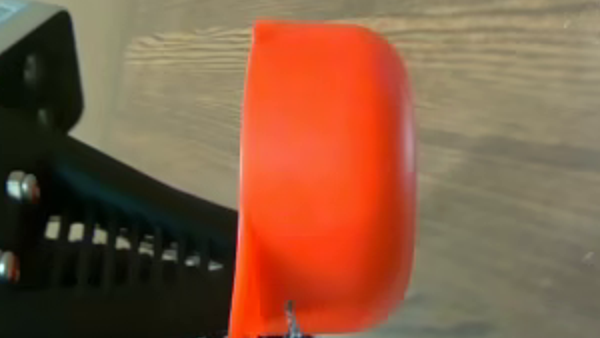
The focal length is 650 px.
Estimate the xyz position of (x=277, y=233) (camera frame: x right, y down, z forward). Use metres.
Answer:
(-0.004, 0.010, 0.105)

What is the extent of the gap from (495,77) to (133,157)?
0.521 metres

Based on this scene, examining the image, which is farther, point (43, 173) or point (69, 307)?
point (43, 173)

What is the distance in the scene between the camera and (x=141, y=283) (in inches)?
4.67

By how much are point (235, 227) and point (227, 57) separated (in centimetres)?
48.3

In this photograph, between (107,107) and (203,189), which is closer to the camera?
(203,189)

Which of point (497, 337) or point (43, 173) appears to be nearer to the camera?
point (43, 173)

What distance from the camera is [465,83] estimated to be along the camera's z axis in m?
0.363

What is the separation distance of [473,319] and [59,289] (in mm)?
265

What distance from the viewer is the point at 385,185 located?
0.106 metres

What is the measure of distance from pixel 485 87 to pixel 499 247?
0.085 m

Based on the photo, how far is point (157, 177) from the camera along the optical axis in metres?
0.696

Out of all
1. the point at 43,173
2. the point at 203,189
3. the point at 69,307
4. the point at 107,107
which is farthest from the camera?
the point at 107,107

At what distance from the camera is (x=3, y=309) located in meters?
0.103

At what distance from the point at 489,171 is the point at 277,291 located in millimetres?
256

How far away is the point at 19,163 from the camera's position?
0.414 feet

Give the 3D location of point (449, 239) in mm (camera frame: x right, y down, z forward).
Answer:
(79, 37, 357)

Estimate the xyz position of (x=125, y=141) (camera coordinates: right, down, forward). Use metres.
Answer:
(-0.219, -0.035, 0.797)

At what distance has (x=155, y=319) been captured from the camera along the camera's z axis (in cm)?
11.5

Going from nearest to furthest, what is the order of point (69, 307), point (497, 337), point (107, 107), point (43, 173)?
point (69, 307) → point (43, 173) → point (497, 337) → point (107, 107)

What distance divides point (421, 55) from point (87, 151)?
29.0 cm

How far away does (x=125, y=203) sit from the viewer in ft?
0.438

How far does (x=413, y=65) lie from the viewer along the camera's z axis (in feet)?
1.304
